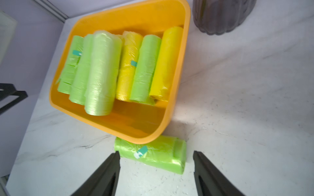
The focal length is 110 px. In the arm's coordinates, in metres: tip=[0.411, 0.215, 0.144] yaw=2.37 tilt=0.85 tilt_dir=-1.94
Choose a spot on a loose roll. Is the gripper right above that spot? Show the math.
Loose roll: at (153, 156)
Where the gripper would land: (177, 148)
Offset right in the picture ≈ -0.038 m
Offset up in the picture ≈ -0.013 m
Picture right, in the arm's axes = (cos(yaw), sin(yaw)) = (cos(2.37), sin(2.37)) = (-0.717, 0.697)
Picture up, in the arm's axes = (-sin(yaw), cos(yaw)) = (-0.697, -0.717)
Move = offset right × picture right + offset up × picture up = -0.038 × (-0.717, 0.697) + (-0.013) × (-0.697, -0.717) = (0.036, -0.017) m
New position = tip + move = (0.411, 0.215) + (0.036, -0.017) = (0.447, 0.198) m
Distance to move = √(0.036² + (-0.017)²) = 0.040 m
Lined up (within 0.02 m)? 0.040 ≥ 0.02, so no
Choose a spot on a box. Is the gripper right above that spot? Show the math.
Box: at (177, 85)
Where the gripper would land: (177, 148)
Offset right in the picture ≈ 0.011 m
Offset up in the picture ≈ 0.082 m
Picture right, in the arm's axes = (cos(yaw), sin(yaw)) = (cos(2.37), sin(2.37)) = (-0.717, 0.697)
Picture up, in the arm's axes = (-sin(yaw), cos(yaw)) = (-0.697, -0.717)
Move = offset right × picture right + offset up × picture up = 0.011 × (-0.717, 0.697) + 0.082 × (-0.697, -0.717) = (-0.065, -0.051) m
New position = tip + move = (0.411, 0.215) + (-0.065, -0.051) = (0.346, 0.164) m
Distance to move = √((-0.065)² + (-0.051)²) = 0.083 m
Lined up (within 0.02 m)? 0.083 ≥ 0.02, so no
